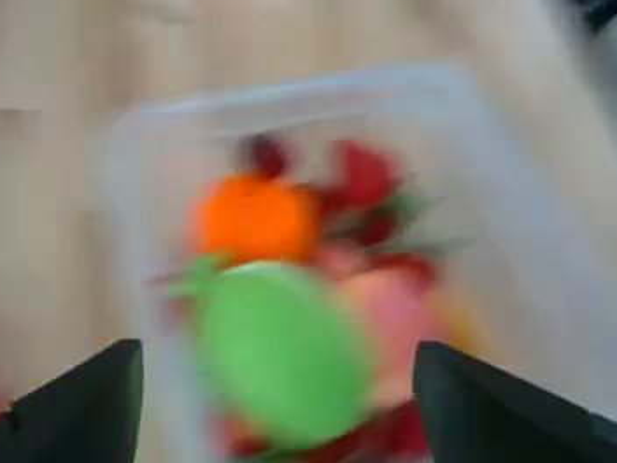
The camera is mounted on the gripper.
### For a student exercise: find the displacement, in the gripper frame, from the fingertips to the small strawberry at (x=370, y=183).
right by 5.5 cm; up by 0.1 cm; forward by 16.5 cm

